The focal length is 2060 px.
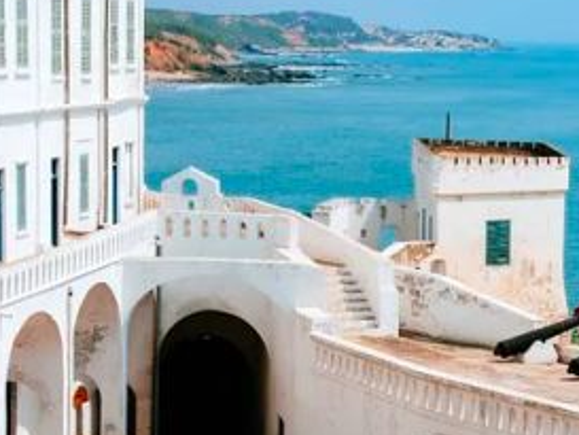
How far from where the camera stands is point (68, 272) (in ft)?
121

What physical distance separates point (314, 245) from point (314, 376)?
5.80 meters

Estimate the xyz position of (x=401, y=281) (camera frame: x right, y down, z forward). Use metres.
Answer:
(2.31, 1.31, 42.23)

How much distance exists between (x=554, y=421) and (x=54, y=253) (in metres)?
9.97

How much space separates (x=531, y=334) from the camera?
3884 centimetres

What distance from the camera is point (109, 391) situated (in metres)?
40.7

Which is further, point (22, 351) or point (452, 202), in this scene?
point (452, 202)

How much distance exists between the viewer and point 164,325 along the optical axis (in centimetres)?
4210

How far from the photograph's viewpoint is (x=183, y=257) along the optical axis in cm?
4127

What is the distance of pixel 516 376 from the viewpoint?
37.3 metres

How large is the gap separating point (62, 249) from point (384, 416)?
6.52 metres

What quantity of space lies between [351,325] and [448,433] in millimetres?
7290

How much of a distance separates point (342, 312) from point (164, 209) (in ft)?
21.8

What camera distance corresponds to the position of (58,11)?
40.7 m

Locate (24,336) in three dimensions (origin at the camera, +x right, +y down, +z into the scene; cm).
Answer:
(-469, 211, 3667)

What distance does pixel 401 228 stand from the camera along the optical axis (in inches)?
2146

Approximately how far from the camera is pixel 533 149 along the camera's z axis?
54259mm

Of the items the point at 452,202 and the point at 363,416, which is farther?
the point at 452,202

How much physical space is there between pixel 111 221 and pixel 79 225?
7.59ft

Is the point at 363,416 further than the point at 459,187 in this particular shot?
No

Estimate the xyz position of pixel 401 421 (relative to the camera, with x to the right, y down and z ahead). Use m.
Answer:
(1.89, 3.42, 34.46)
